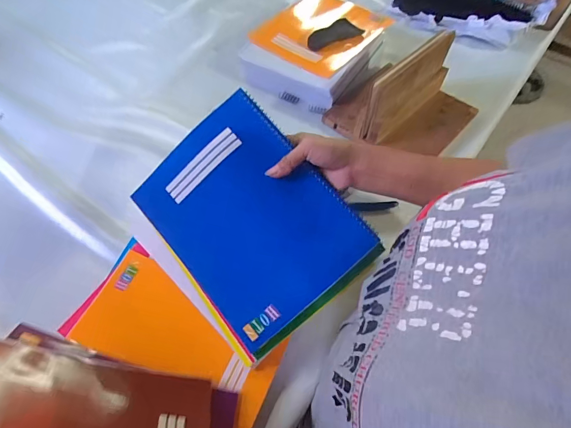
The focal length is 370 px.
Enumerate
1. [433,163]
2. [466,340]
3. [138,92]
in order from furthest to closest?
[138,92] > [433,163] > [466,340]

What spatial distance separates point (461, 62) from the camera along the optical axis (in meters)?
0.818

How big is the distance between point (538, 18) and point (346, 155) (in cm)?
65.9

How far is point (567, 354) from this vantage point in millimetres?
178

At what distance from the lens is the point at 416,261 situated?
28.1 cm

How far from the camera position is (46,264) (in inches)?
19.31

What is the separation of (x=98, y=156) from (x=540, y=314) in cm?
63.7

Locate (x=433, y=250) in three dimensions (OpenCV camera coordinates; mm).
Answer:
(106, 26, 272)

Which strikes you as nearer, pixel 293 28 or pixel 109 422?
pixel 109 422

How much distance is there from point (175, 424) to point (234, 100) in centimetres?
36.2

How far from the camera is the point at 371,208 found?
0.582m

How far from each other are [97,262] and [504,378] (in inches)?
18.65

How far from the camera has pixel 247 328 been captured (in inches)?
16.77

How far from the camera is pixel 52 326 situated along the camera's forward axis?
17.91 inches

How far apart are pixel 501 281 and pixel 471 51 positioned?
749 millimetres

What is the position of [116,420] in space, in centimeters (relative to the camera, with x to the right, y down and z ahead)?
(-16.3, 19.8, 34.1)

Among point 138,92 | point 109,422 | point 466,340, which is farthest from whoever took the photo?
point 138,92

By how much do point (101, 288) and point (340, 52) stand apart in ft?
1.902

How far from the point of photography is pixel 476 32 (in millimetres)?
789

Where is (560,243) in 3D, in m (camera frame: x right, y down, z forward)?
(0.147, 0.016, 0.207)

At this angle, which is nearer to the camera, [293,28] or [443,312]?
[443,312]

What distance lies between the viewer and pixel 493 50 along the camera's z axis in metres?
0.809

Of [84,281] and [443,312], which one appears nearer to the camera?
[443,312]
